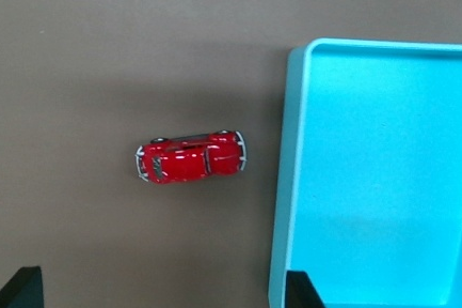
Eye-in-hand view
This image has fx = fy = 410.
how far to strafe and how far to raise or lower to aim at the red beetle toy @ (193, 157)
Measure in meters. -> right: 0.012 m; up: 0.001 m
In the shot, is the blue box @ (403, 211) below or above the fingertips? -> above
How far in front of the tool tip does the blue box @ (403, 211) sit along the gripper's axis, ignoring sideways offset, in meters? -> 0.296 m
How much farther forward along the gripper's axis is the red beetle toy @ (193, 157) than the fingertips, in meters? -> 0.261 m
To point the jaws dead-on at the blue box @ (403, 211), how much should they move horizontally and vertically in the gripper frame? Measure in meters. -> right: 0.252 m; down: 0.068 m
